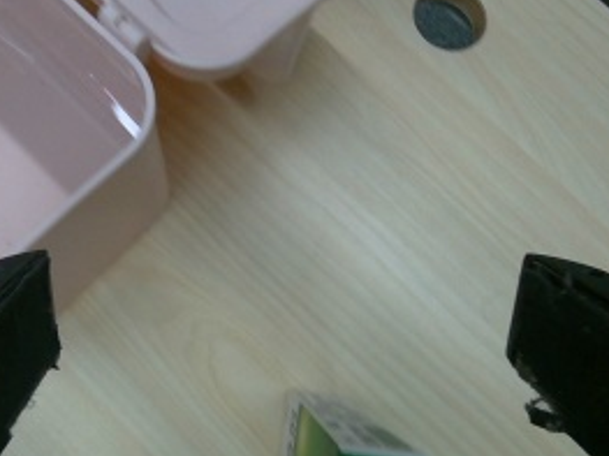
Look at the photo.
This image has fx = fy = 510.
Q1. Give me the depth of the spot at (184, 394). Tell me briefly.
A1. About 10.8 in from the camera.

Q2. Give me the depth of the spot at (334, 116). Tell me briefly.
A2. About 12.7 in from the camera.

Q3. Give me the depth of the spot at (524, 232). Tell me briefly.
A3. About 13.0 in from the camera.

